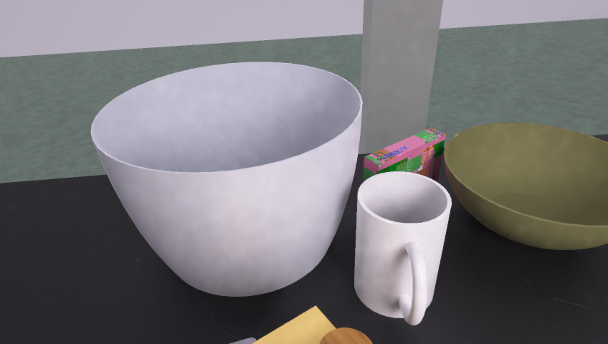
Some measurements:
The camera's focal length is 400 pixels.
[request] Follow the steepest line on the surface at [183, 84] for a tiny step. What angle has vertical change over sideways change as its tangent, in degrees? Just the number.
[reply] 89
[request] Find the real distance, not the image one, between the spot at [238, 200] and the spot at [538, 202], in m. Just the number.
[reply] 0.363
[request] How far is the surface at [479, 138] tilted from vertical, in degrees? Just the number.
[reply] 18
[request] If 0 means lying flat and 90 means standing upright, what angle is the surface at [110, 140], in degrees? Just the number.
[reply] 87
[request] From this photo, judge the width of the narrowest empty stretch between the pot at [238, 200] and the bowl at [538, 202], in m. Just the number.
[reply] 0.099
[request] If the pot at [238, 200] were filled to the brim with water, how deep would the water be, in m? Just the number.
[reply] 0.150
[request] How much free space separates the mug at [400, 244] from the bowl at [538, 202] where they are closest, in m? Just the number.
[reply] 0.055
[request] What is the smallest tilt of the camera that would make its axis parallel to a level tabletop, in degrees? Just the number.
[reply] 33
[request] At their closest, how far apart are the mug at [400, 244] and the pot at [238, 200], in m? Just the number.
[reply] 0.013
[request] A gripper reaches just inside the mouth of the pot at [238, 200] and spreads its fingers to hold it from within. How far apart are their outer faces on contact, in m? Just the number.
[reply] 0.230
